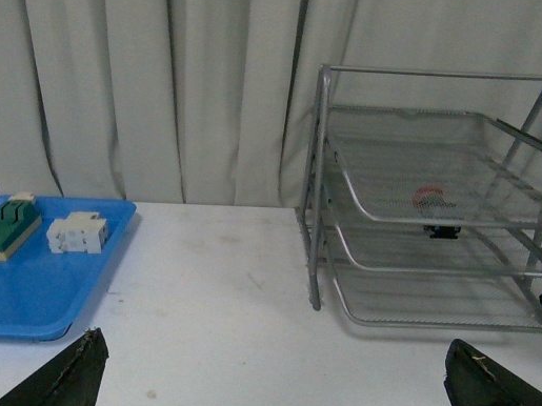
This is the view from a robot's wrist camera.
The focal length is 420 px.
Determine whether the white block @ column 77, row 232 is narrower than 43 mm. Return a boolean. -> False
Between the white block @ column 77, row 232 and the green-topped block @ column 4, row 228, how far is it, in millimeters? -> About 117 mm.
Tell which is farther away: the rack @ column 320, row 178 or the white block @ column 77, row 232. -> The white block.
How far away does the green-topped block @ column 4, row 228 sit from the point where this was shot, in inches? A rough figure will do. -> About 24 in.
